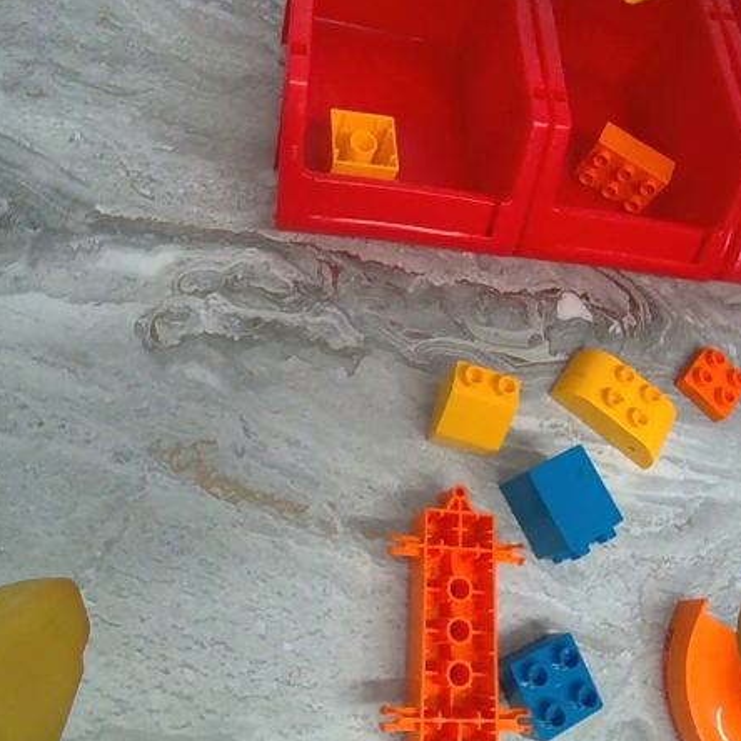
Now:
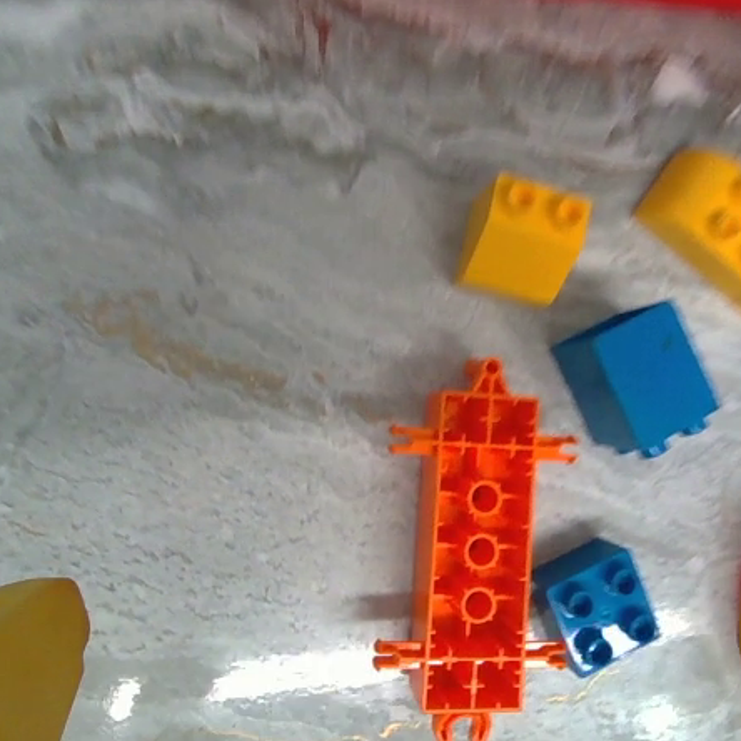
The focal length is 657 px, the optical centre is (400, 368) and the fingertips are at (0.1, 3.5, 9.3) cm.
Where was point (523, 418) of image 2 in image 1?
[484, 528]
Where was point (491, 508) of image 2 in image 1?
[465, 596]
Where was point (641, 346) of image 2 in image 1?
[563, 473]
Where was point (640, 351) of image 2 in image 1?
[562, 476]
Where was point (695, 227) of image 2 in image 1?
[593, 398]
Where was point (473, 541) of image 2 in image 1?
[452, 622]
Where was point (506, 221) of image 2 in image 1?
[464, 390]
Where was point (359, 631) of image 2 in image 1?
[363, 712]
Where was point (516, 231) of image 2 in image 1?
[471, 397]
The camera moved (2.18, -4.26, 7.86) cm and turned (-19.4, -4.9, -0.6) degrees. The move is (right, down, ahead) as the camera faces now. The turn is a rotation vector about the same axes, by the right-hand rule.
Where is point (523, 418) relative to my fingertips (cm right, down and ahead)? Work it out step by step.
Same point in image 1: (484, 528)
Lens distortion: small
Without the rotation = (484, 528) rotated by (19.4, 4.9, 0.6) degrees = (539, 304)
Parallax in y = 304 − 418 = -114 px
Pixels from centre = 304 − 368 = -64 px
Depth = (focal length × move down − pixels from centre × move ahead) / parallax = (657 × (-4.26) − (-64) × 7.86) / (-114) = (-2798.82 − (-503.04)) / (-114) = -2295.78 / (-114) = 20.1 cm
Right of the camera = (x − centre x) × depth / focal length = (523 − 400) × 20.1 / 657 = 3.8 cm
Down from the camera = (y − centre y) × depth / focal length = (418 − 368) × 20.1 / 657 = 1.5 cm
Offset = (right, down, depth) − fingertips = (3.8, 1.5, 20.1) − (0.1, 3.5, 9.3) = (3.7, -2.0, 10.8) cm
Between the fingers? no
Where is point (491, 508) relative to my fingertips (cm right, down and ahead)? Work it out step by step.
Same point in image 1: (465, 596)
Lens distortion: small
Without the rotation = (465, 596) rotated by (19.4, 4.9, 0.6) degrees = (516, 367)
Parallax in y = 367 − 508 = -141 px
Pixels from centre = 367 − 368 = -1 px
Depth = (focal length × move down − pixels from centre × move ahead) / parallax = (657 × (-4.26) − (-1) × 7.86) / (-141) = (-2798.82 − (-7.86)) / (-141) = -2790.96 / (-141) = 19.8 cm
Right of the camera = (x − centre x) × depth / focal length = (491 − 400) × 19.8 / 657 = 2.7 cm
Down from the camera = (y − centre y) × depth / focal length = (508 − 368) × 19.8 / 657 = 4.2 cm
Offset = (right, down, depth) − fingertips = (2.7, 4.2, 19.8) − (0.1, 3.5, 9.3) = (2.6, 0.7, 10.5) cm
Between the fingers? no
